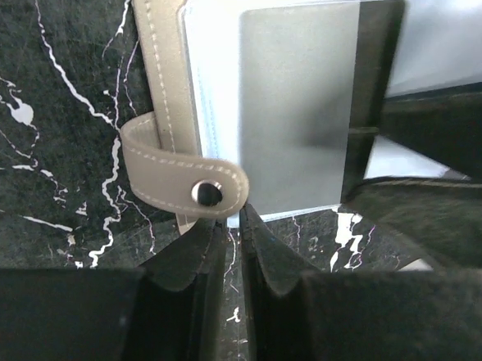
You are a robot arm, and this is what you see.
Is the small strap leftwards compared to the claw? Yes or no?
yes
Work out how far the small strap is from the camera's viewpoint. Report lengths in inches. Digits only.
4.2
